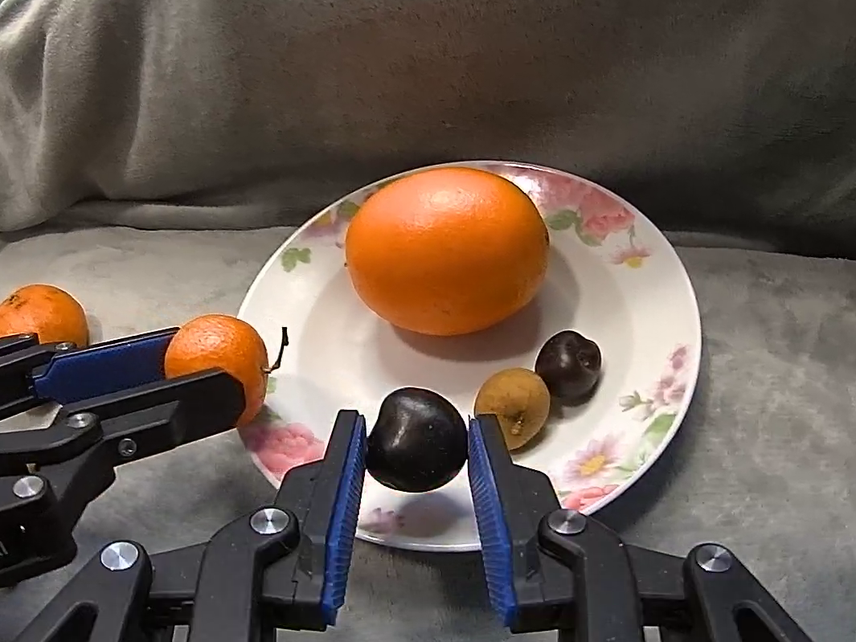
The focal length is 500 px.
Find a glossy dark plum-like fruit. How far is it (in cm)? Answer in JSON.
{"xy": [417, 446], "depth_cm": 11.6}
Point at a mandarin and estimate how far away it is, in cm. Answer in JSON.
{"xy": [448, 250], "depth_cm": 16.3}
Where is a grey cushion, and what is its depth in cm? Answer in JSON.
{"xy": [819, 362], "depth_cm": 15.6}
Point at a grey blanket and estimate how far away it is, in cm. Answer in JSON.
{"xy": [739, 32], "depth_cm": 13.9}
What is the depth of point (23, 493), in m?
0.069
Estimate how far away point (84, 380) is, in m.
0.138
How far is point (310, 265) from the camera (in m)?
0.224
